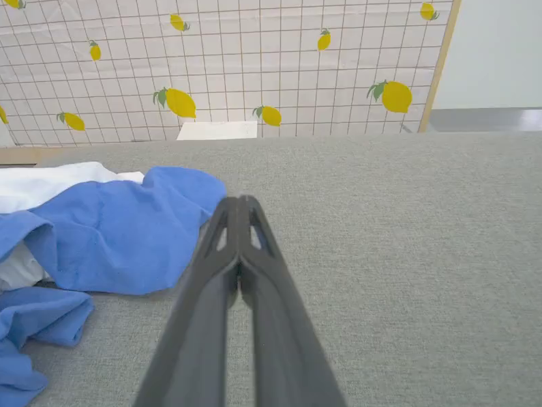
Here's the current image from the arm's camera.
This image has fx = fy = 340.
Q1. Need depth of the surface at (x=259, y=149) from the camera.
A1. I'd estimate 431 millimeters.

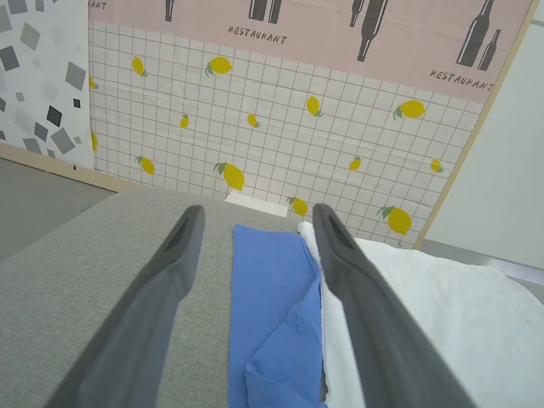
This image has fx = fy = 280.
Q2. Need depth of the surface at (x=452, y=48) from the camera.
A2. I'd estimate 769 millimeters.

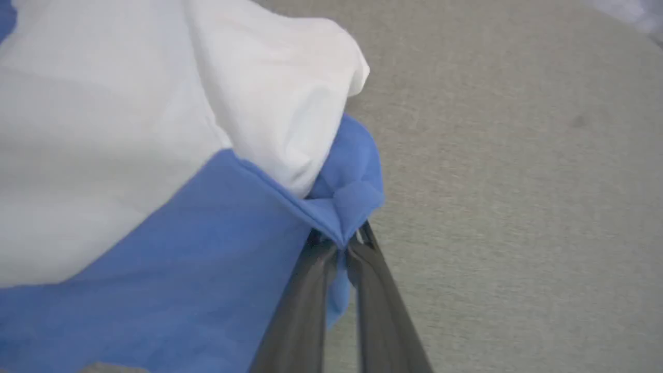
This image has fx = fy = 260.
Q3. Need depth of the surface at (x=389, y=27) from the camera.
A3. I'd estimate 178 millimeters.

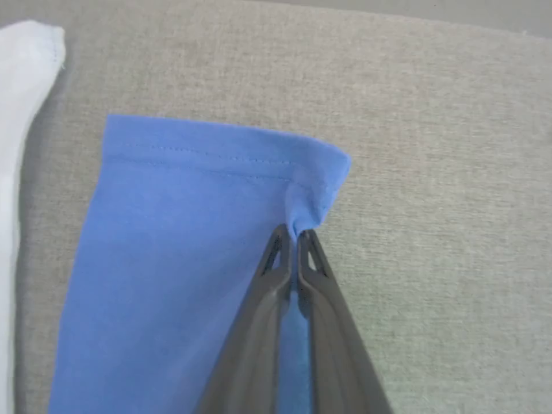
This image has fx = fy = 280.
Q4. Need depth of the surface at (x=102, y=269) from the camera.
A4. I'd estimate 113 millimeters.

